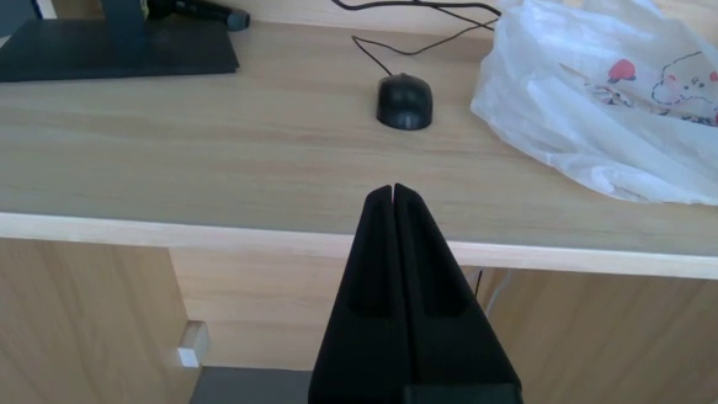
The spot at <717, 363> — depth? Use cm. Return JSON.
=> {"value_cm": 36.9}
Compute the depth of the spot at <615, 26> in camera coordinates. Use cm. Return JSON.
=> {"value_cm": 45.0}
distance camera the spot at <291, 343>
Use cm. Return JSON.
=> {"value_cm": 107.5}
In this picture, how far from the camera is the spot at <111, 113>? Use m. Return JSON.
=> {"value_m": 0.353}
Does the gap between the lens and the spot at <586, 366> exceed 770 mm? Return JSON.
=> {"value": false}
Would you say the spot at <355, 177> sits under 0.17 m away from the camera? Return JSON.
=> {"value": false}
